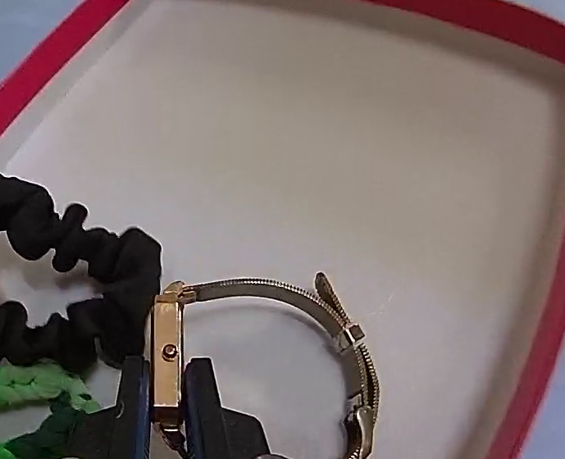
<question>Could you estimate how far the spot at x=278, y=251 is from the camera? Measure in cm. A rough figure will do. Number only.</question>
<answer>16</answer>
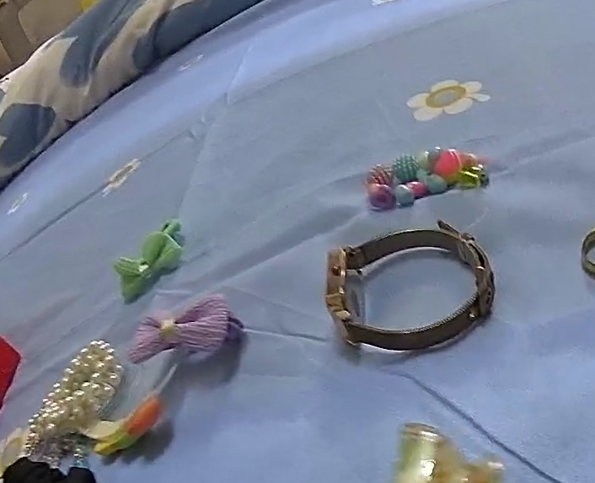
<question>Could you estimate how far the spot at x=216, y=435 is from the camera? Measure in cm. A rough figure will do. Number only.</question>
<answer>19</answer>
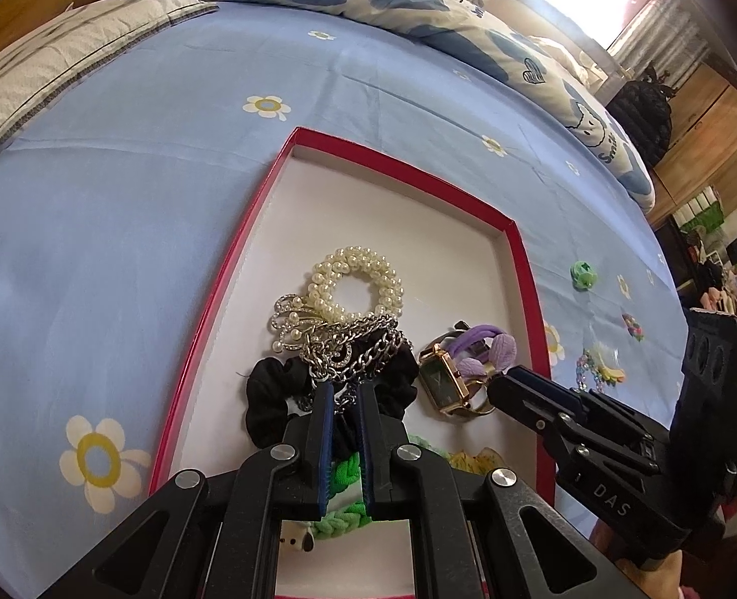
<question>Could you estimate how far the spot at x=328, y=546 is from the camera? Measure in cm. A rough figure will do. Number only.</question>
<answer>11</answer>
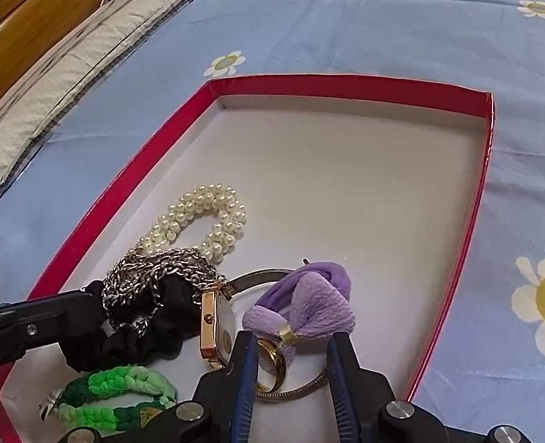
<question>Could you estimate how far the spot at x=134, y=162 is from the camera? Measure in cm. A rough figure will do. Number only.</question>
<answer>24</answer>
